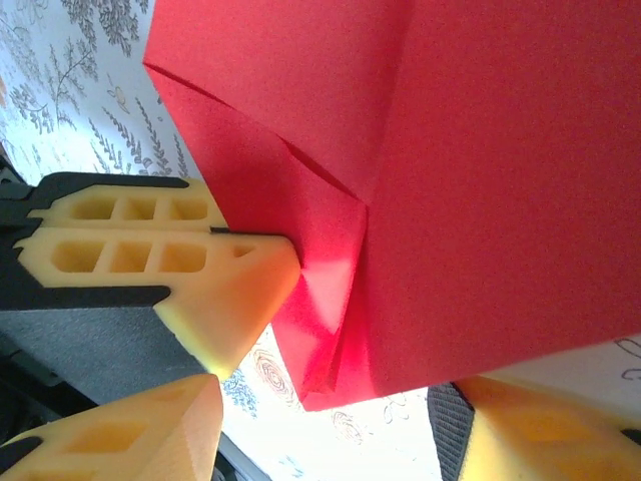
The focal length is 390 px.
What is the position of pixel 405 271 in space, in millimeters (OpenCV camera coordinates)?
(17, 7, 84)

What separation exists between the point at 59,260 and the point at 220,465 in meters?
0.306

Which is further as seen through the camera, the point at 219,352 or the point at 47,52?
the point at 47,52

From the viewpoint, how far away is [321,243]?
0.102 metres

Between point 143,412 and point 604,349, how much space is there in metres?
0.083

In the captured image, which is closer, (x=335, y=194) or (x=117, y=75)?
(x=335, y=194)

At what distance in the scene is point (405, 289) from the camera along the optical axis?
8.5 centimetres

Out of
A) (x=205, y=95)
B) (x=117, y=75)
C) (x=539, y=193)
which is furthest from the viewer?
(x=117, y=75)

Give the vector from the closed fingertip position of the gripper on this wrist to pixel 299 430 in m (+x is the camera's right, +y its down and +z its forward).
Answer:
(-0.012, 0.054, 0.091)

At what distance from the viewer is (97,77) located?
176 mm

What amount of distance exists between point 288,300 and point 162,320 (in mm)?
46

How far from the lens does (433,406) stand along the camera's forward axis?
0.299ft

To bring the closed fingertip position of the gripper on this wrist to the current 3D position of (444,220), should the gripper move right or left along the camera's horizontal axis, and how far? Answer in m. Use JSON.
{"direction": "right", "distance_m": 0.022}

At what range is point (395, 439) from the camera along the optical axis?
12.8cm

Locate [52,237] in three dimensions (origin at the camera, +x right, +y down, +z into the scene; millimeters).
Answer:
(-64, -1, 92)

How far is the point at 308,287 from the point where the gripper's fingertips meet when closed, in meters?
0.031

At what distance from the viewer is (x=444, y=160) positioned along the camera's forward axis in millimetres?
70

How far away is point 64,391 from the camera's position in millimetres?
103

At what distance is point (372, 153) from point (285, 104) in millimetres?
21

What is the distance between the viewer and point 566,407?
70mm

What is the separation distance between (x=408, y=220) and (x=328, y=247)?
0.028 metres

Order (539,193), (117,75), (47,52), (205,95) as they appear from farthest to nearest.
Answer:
(47,52) → (117,75) → (205,95) → (539,193)

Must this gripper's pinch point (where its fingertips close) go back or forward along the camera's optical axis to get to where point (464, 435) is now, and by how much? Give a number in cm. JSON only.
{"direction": "back", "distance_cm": 2.0}

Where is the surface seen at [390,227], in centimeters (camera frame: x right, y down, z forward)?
(1.4, -0.3, 8.5)

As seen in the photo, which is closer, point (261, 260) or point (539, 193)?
point (539, 193)

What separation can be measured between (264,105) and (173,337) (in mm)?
55

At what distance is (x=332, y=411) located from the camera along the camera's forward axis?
0.496 feet
